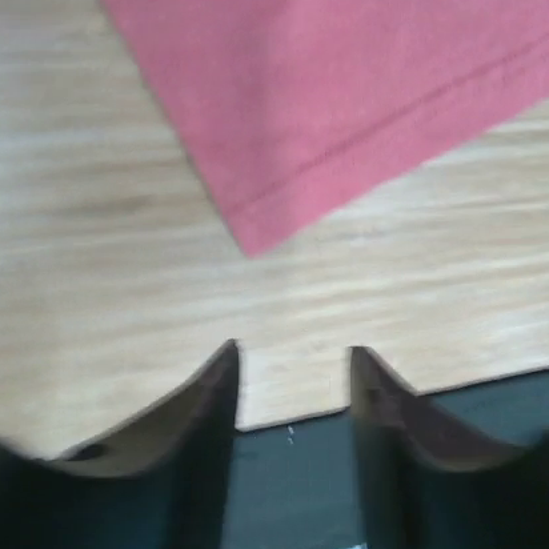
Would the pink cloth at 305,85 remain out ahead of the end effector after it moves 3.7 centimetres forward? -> yep
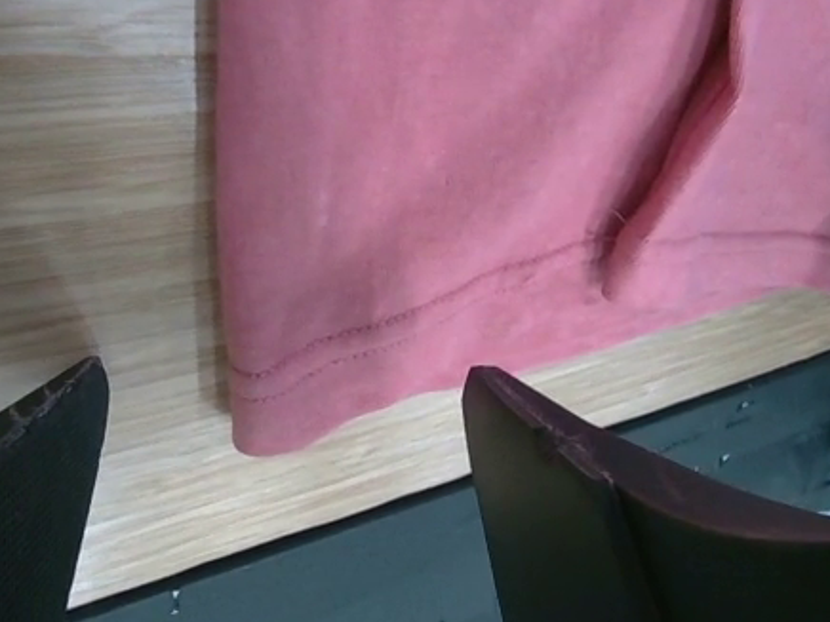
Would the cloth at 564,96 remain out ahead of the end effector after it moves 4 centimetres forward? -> yep
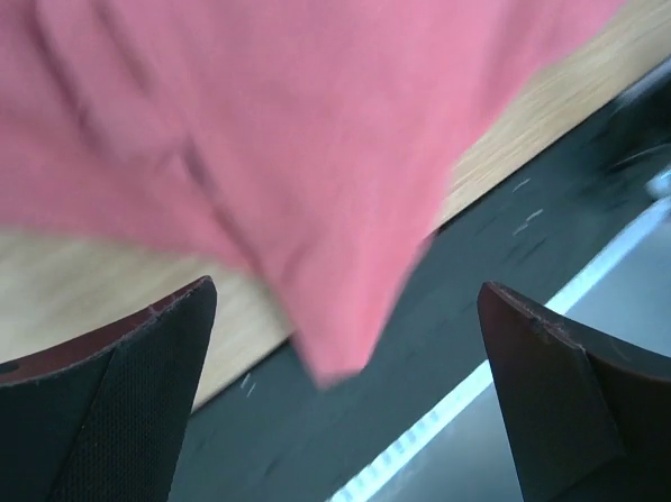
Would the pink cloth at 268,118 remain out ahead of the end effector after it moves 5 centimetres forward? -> yep
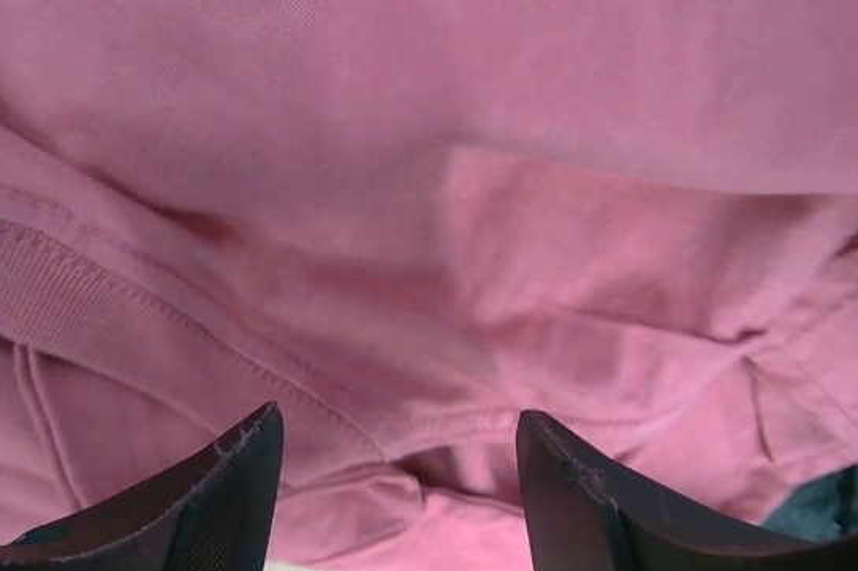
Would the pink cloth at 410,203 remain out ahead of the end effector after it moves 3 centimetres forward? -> yep
